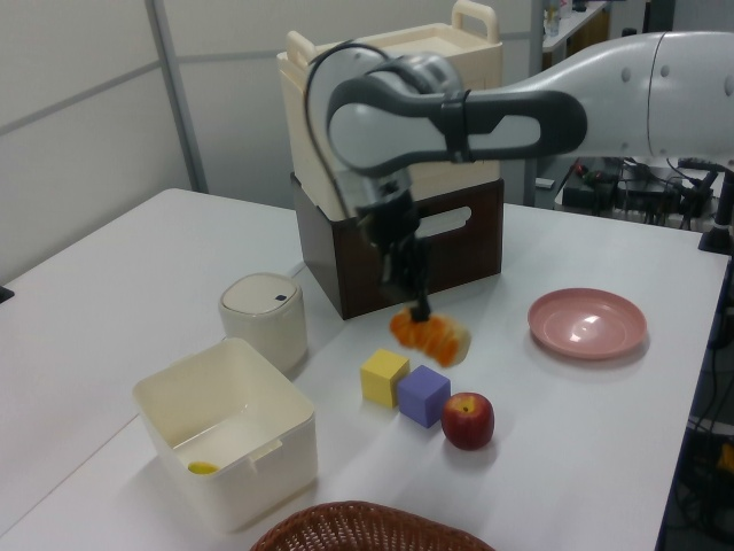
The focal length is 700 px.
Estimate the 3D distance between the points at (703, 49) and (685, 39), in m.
0.021
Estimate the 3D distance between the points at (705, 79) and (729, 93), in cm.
2.2
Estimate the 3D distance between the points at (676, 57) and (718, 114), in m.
0.059
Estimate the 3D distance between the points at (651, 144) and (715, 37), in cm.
9.8
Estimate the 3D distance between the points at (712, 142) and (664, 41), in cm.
9.6
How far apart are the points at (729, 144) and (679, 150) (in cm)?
4.1
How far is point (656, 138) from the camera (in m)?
0.614
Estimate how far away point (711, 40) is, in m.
0.585
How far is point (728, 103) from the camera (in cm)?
57.0
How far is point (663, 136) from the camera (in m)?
0.609
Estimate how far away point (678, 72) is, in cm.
58.5
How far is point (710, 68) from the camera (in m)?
0.574
